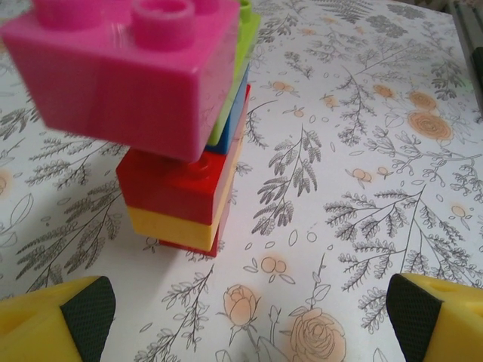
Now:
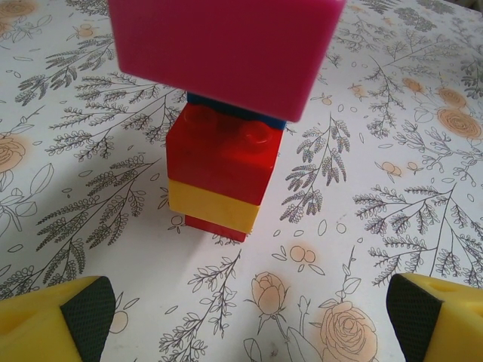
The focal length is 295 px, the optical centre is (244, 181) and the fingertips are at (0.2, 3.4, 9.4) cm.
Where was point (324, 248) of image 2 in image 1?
[294, 257]
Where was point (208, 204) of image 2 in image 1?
[168, 226]
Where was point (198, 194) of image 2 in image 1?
[157, 218]
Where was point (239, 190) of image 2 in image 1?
[189, 213]
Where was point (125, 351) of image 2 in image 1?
out of view
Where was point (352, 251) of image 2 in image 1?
[322, 258]
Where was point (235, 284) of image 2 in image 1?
[208, 298]
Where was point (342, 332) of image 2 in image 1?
[311, 338]
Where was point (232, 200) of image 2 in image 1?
[185, 222]
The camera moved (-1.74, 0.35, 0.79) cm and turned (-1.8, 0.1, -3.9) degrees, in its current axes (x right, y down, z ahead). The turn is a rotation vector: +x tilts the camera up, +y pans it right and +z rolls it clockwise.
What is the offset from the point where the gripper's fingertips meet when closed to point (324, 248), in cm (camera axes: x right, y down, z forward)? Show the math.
Match in image 1: (294, 257)
Lens distortion: small
With the camera's turn undone = (294, 257) rotated by (1.8, -0.1, 3.9) degrees = (288, 250)
Shift in x = 288 - 324 = -36 px
Pixels from centre = 288 - 244 = 44 px
Depth = (focal length × move right - pixels from centre × move ahead) / shift = (295 × (-1.74) - 44 × 0.79) / (-36) = (-513.3 - 34.76) / (-36) = -548.06 / (-36) = 15.2 cm
Right of the camera = (x - centre x) × depth / focal length = (324 - 244) × 15.2 / 295 = 4.1 cm
Down from the camera = (y - centre y) × depth / focal length = (248 - 181) × 15.2 / 295 = 3.5 cm
Offset = (right, down, depth) - fingertips = (4.1, 3.5, 15.2) - (0.2, 3.4, 9.4) = (3.9, 0.1, 5.8) cm
Is that point where the fingertips would close? no
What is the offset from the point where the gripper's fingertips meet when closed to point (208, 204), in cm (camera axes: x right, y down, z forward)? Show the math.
Match in image 1: (168, 226)
Lens distortion: small
With the camera's turn undone = (168, 226) rotated by (1.8, -0.1, 3.9) degrees = (165, 211)
Shift in x = 165 - 208 = -43 px
Pixels from centre = 165 - 244 = -79 px
Depth = (focal length × move right - pixels from centre × move ahead) / shift = (295 × (-1.74) - (-79) × 0.79) / (-43) = (-513.3 - (-62.41)) / (-43) = -450.89 / (-43) = 10.5 cm
Right of the camera = (x - centre x) × depth / focal length = (208 - 244) × 10.5 / 295 = -1.3 cm
Down from the camera = (y - centre y) × depth / focal length = (204 - 181) × 10.5 / 295 = 0.8 cm
Offset = (right, down, depth) - fingertips = (-1.3, 0.8, 10.5) - (0.2, 3.4, 9.4) = (-1.5, -2.6, 1.1) cm
Is that point where the fingertips would close? no
